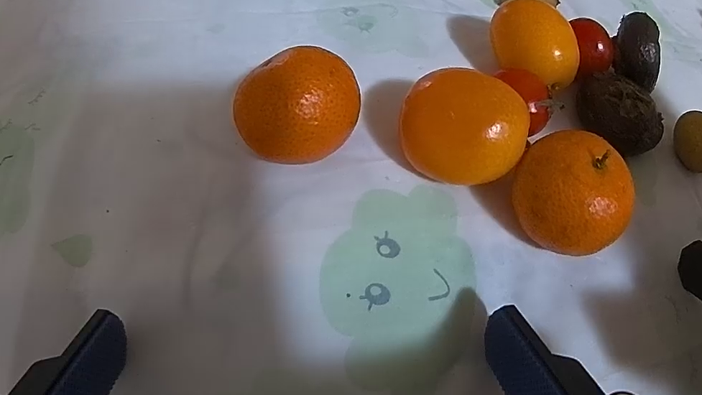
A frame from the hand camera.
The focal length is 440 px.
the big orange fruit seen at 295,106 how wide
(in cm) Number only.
3.8
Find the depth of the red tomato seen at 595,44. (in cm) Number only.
15.5
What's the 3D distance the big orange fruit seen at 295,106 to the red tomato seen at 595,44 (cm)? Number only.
13.9
